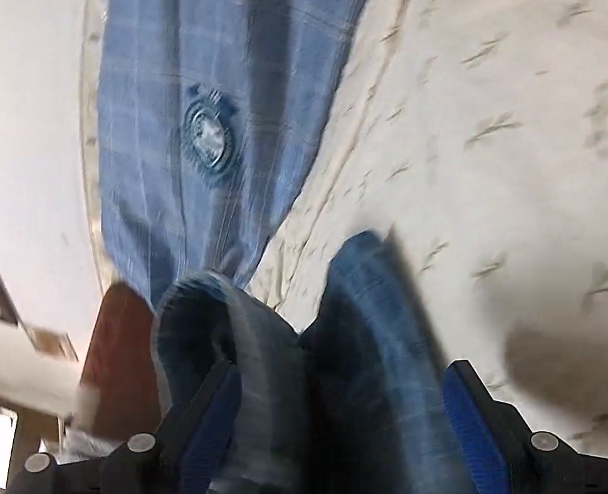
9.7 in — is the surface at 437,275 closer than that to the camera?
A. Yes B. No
A.
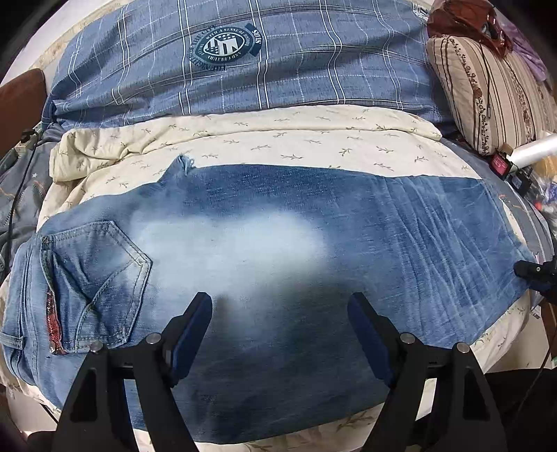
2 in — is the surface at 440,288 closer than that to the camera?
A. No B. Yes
A.
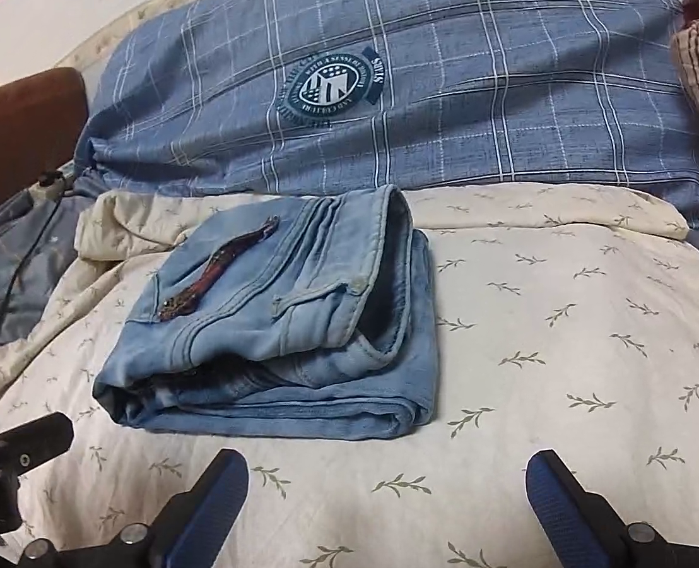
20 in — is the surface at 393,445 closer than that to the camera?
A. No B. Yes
B.
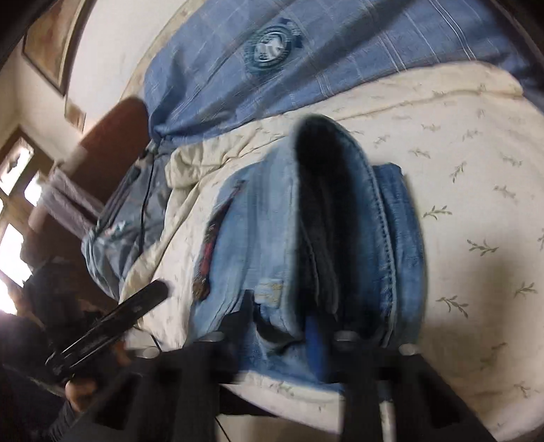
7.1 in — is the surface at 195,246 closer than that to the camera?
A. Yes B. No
B.
